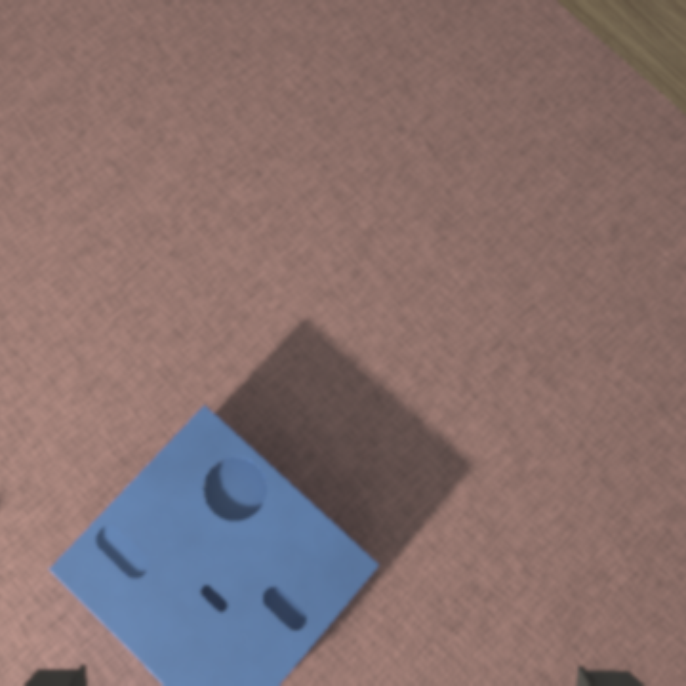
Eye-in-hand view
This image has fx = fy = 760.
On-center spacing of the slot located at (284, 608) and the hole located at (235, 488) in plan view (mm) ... 74
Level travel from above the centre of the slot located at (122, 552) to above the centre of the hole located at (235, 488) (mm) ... 75
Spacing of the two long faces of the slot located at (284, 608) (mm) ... 13
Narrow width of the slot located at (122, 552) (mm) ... 15
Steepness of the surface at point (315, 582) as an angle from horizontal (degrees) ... 0
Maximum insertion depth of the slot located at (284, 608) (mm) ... 6
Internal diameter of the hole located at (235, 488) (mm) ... 38
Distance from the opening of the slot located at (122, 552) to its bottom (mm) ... 3
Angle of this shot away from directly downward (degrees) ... 16
